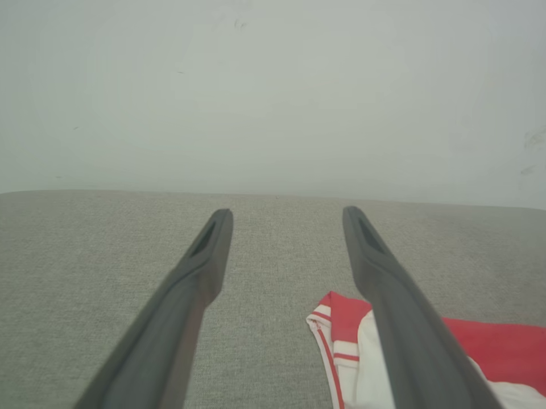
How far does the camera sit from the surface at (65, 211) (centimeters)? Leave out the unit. 39.7
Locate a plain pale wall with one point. (302, 84)
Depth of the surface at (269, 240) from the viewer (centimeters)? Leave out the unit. 35.0
